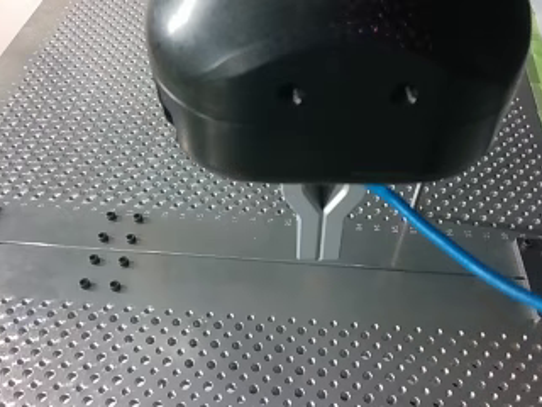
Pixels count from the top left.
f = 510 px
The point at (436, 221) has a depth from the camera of 58 centimetres.
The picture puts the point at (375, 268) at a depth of 54 centimetres.
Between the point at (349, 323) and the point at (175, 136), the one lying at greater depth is the point at (175, 136).
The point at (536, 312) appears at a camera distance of 50 centimetres.
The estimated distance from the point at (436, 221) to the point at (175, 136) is 34 centimetres.
